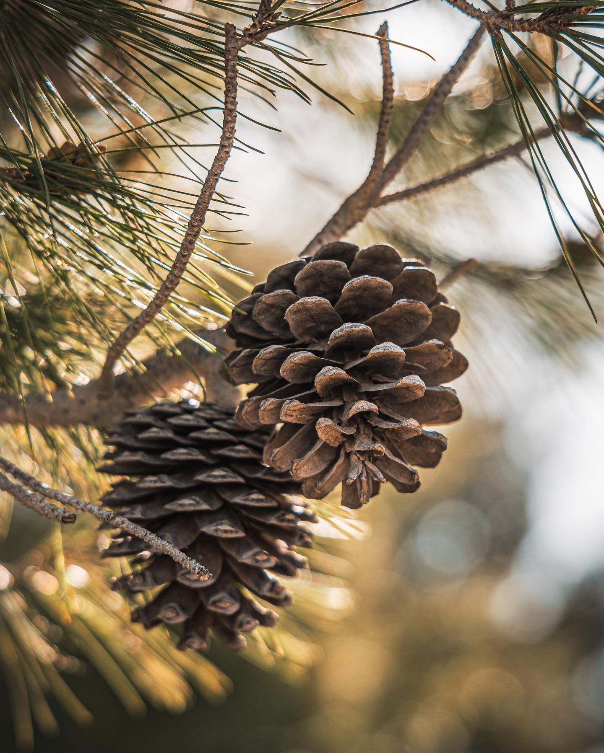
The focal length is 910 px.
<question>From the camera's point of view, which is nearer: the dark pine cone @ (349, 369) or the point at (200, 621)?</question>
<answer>dark pine cone @ (349, 369)</answer>
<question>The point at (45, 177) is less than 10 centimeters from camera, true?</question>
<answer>no</answer>
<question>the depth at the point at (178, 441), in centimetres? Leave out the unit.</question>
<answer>31.1</answer>
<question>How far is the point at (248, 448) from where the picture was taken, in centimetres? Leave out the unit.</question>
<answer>30.9</answer>
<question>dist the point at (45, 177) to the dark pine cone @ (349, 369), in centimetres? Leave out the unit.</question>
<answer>11.2</answer>
